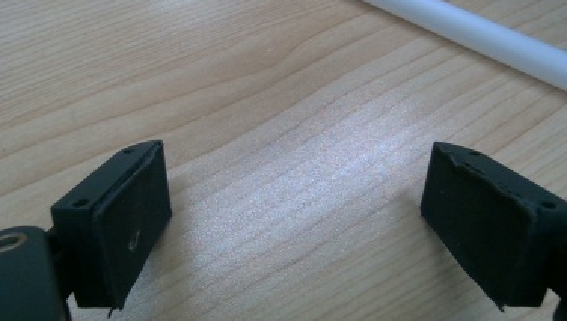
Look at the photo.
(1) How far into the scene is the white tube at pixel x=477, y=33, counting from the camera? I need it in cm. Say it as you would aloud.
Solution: Thirteen centimetres
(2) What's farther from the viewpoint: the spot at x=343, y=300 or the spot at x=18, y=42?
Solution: The spot at x=18, y=42
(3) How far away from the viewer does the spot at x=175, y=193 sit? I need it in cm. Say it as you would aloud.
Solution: Ten centimetres
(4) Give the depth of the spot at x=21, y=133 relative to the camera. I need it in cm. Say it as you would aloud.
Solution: Eleven centimetres
